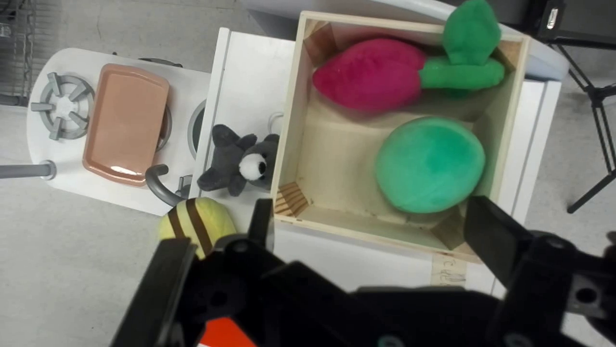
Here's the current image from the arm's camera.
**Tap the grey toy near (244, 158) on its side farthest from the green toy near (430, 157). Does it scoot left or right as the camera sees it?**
right

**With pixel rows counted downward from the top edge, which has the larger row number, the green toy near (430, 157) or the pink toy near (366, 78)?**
the green toy

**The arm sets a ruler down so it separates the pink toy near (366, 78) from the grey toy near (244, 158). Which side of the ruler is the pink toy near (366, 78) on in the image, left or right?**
right

